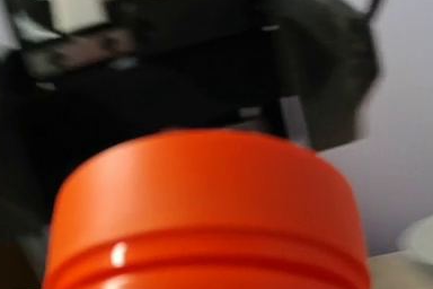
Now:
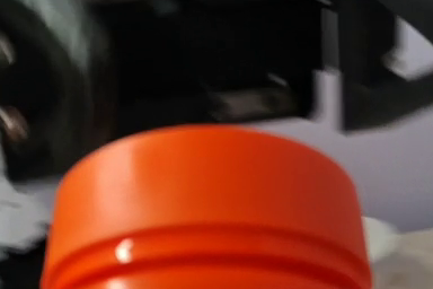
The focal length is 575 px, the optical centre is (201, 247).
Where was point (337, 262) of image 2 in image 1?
on the gripper
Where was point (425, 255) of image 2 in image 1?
out of view
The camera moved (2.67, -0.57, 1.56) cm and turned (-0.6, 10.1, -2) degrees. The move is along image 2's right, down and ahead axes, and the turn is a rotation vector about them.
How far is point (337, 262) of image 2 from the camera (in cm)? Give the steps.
Match in image 1: it moves with the camera, so can't triangulate
Depth ≈ 7.5 cm
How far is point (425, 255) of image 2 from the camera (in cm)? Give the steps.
Match in image 1: out of view, so can't triangulate
Depth ≈ 63.9 cm
